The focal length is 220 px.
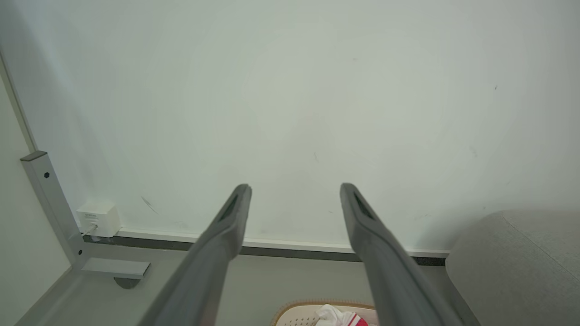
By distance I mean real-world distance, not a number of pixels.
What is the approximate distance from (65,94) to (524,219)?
3.715ft

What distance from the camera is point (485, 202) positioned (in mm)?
667

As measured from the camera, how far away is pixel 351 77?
1.641 feet

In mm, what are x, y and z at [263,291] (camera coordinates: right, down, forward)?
(-79, 342, 638)

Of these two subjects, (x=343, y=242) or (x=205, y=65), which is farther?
(x=343, y=242)

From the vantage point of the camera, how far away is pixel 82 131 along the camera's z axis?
544mm

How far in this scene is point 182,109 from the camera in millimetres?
527

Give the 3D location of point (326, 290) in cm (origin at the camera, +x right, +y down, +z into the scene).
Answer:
(10.7, 35.2, 66.0)

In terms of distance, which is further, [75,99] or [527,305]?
[75,99]

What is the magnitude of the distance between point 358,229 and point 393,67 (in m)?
0.530

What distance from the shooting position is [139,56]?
471 mm

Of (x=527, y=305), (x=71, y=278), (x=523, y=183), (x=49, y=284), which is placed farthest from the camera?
(x=523, y=183)

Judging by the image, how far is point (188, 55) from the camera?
47.4 cm

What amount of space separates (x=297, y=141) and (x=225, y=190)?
250 millimetres

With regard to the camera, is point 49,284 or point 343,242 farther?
point 343,242

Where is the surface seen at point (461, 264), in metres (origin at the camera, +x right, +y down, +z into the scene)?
(0.457, 0.242, 0.576)

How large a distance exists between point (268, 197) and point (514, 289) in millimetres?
596

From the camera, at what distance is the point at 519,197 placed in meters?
0.660

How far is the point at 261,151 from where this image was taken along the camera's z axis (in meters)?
0.579

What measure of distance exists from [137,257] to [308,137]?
642 millimetres

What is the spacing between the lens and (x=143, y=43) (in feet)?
1.512

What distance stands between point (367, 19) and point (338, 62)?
9.8 centimetres

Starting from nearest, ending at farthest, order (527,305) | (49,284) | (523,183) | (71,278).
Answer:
(527,305) < (49,284) < (71,278) < (523,183)
